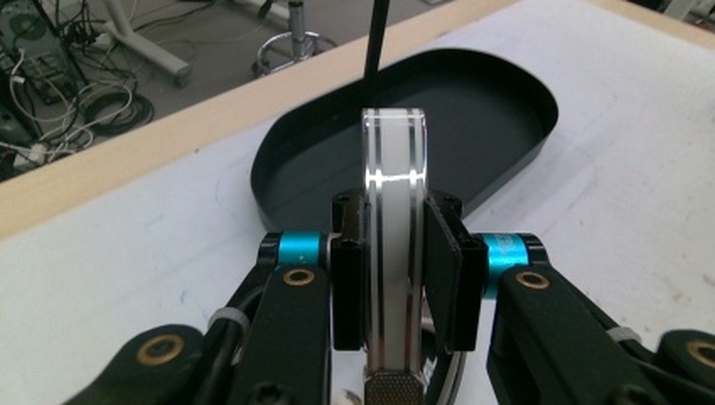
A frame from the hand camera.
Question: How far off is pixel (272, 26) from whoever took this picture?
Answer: 171.0 cm.

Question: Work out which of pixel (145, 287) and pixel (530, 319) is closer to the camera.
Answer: Pixel (530, 319).

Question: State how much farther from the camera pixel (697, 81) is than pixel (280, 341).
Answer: 37.1 cm.

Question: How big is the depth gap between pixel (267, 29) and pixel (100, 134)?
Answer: 48.9 cm.

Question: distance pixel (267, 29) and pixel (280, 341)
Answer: 187.1 cm.

